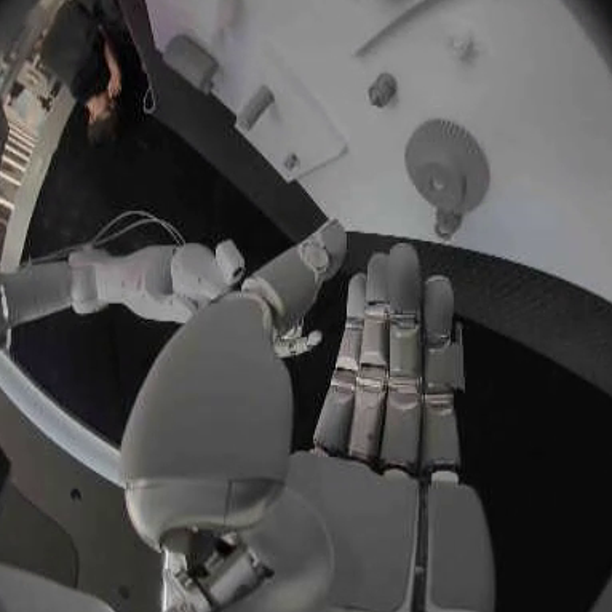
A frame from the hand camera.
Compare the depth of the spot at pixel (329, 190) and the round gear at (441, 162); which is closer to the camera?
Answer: the round gear at (441, 162)
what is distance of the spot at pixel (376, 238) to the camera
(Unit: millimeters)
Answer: 323 mm
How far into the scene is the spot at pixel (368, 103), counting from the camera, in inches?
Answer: 5.2 in
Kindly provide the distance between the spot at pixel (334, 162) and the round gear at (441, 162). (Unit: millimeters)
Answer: 136 mm
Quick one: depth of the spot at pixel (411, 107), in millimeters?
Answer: 111 mm
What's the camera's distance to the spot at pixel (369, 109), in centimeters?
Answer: 13.5 cm
